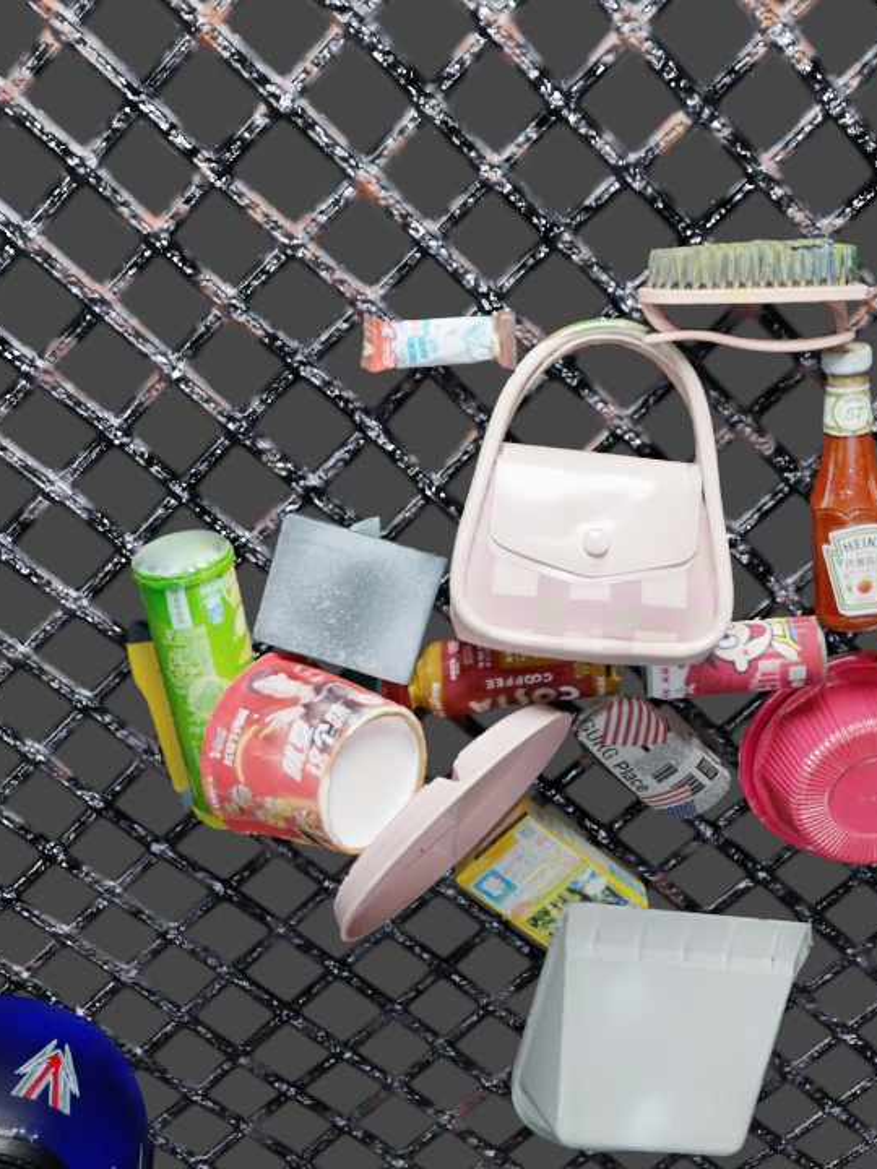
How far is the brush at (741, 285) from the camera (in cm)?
98.6
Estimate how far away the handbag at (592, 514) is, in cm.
102.4
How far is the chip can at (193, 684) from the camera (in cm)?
108.5
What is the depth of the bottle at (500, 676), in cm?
110.5
